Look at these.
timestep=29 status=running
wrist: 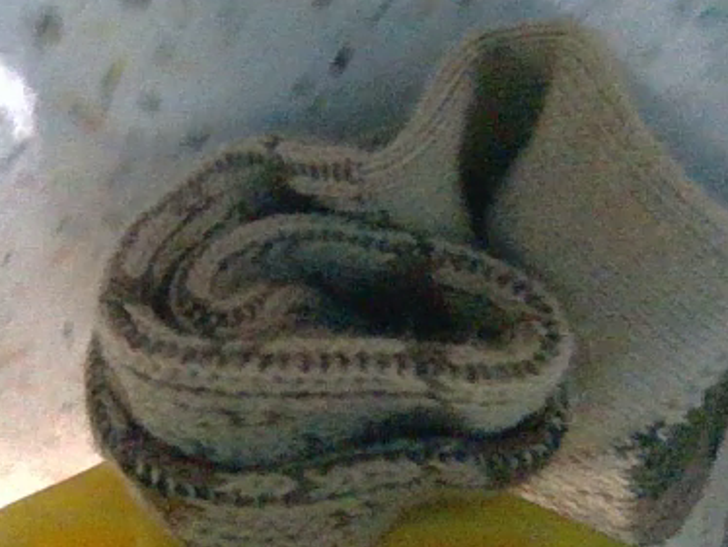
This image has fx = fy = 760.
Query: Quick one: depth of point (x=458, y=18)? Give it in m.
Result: about 0.071 metres
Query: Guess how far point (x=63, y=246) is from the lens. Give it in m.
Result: about 0.082 metres
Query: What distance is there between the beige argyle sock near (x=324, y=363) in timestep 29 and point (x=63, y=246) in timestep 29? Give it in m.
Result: about 0.040 metres
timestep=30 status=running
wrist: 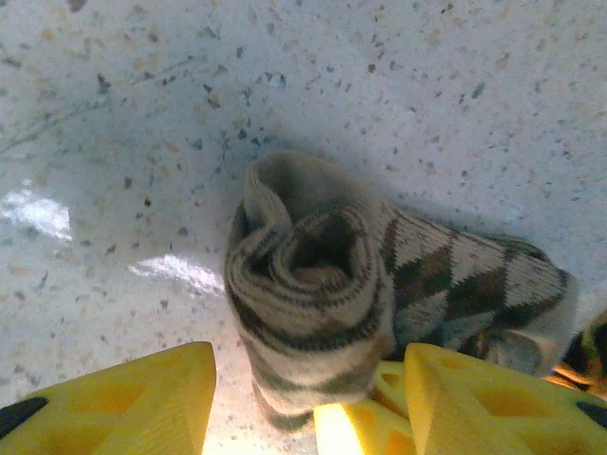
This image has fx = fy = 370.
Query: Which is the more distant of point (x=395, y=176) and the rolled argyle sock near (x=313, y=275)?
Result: point (x=395, y=176)
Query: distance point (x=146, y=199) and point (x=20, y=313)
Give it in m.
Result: about 0.047 metres
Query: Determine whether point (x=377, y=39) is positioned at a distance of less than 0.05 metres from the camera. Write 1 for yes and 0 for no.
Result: 0
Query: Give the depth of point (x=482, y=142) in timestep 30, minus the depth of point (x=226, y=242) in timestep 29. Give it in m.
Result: 0.060 metres
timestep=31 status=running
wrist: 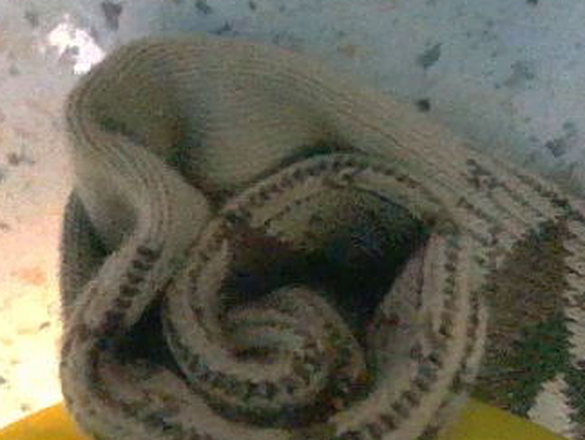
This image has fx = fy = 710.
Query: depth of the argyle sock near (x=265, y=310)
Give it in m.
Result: about 0.076 metres
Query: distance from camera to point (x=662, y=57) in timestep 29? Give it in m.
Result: about 0.077 metres
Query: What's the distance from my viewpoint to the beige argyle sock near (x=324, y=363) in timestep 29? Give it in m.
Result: about 0.058 metres
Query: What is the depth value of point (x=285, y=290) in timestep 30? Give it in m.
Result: about 0.088 metres
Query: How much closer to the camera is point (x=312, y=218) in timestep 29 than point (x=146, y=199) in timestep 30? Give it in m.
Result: 0.025 metres
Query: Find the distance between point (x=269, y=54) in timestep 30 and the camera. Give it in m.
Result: about 0.090 metres
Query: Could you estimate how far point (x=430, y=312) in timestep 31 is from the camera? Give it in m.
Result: about 0.070 metres
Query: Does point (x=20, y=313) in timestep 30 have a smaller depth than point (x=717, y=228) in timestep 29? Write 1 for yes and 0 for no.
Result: 0
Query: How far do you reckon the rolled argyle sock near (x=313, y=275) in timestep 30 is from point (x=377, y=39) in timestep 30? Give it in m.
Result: about 0.065 metres
